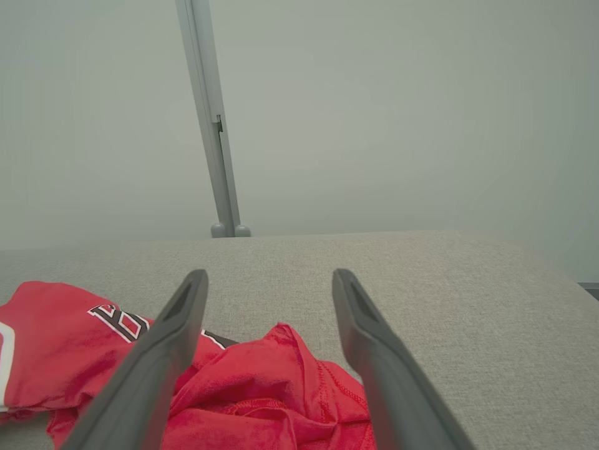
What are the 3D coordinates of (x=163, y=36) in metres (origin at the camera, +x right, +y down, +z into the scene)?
(-0.270, -0.373, 0.606)

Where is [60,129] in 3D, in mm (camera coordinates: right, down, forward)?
(-563, -228, 680)

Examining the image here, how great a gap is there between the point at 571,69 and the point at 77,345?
0.887 metres

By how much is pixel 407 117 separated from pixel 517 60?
0.686 feet

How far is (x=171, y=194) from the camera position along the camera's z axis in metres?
0.761

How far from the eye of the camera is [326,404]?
20.3 cm

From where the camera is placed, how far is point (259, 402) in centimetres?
19.9

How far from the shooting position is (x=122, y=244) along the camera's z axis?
1.575 feet

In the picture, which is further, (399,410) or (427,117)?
(427,117)

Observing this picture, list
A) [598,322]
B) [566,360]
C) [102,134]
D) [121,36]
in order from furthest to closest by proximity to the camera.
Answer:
[102,134] > [121,36] > [598,322] > [566,360]

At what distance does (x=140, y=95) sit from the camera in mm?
655

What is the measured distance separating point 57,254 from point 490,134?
0.848 metres

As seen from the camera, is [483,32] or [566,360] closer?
[566,360]

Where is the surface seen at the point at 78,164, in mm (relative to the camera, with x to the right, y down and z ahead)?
(-550, -154, 720)

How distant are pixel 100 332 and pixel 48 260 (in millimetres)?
309

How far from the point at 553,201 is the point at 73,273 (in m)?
0.967

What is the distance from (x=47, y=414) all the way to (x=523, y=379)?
0.386 meters

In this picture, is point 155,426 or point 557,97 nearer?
point 155,426

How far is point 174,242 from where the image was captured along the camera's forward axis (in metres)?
0.474

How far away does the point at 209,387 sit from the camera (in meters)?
0.190

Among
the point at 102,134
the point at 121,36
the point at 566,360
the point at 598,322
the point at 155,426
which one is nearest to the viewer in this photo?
the point at 155,426

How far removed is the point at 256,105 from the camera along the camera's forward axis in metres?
0.658

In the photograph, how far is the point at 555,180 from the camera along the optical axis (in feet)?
2.400
